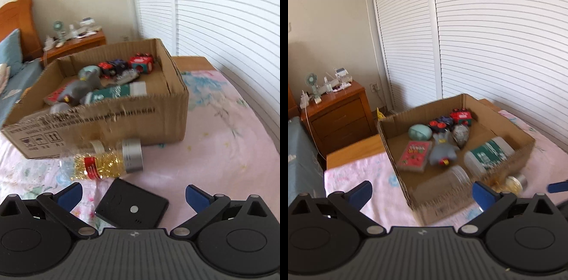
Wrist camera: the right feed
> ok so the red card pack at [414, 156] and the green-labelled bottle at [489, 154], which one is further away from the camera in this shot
the red card pack
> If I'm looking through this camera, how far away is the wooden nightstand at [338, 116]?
~87.1 cm
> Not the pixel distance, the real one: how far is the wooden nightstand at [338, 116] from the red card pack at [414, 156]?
~81.6 cm
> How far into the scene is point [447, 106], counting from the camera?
~38.1 cm
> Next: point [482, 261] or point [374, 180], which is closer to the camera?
point [482, 261]
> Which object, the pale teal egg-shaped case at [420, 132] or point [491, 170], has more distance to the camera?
the pale teal egg-shaped case at [420, 132]
